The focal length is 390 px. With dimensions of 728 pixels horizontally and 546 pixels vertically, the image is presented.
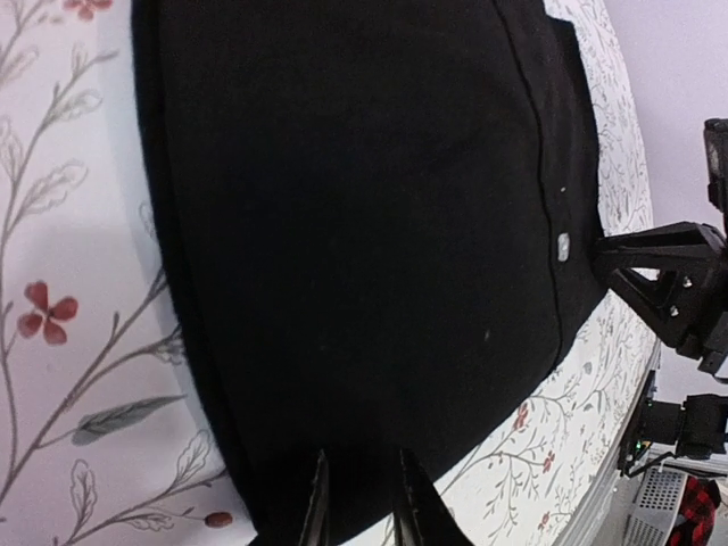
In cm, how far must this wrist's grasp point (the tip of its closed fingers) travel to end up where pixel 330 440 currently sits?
1.5

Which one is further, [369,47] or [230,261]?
[369,47]

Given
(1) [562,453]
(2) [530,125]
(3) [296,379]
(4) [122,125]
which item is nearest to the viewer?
(4) [122,125]

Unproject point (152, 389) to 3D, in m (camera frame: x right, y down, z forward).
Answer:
(-0.048, 0.028, 0.078)

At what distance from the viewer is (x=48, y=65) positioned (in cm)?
6.0

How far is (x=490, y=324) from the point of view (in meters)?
0.151

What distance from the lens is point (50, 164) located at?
6.3 centimetres

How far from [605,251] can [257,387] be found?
0.225m

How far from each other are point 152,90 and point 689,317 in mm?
282

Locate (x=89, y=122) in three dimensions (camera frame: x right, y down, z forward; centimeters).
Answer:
(-6.1, -3.3, 6.8)

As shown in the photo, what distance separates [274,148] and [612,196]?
1.111 ft

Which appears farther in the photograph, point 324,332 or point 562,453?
point 562,453

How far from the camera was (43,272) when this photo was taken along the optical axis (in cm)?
6.3

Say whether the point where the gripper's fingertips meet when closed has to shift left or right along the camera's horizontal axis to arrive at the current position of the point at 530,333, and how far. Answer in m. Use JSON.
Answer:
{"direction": "right", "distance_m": 0.081}

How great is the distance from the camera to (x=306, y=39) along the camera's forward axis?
0.331 ft

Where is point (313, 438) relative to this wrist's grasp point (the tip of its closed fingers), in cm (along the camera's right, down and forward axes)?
(-1.4, -0.3, 0.9)

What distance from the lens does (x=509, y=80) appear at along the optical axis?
0.526ft

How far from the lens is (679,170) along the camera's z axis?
1.502 ft

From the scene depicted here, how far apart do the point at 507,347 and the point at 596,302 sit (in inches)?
5.00

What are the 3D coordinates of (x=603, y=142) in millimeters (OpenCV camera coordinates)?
(228, -117, 303)

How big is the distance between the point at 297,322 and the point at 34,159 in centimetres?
7.7

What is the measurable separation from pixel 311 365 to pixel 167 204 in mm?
56

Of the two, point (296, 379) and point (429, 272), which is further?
point (429, 272)

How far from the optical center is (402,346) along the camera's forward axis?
123mm

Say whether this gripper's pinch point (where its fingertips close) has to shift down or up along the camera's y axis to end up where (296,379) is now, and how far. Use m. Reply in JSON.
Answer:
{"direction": "up", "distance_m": 0.022}

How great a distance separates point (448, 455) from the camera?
0.453 feet

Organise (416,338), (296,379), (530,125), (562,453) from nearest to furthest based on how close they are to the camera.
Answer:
(296,379), (416,338), (530,125), (562,453)
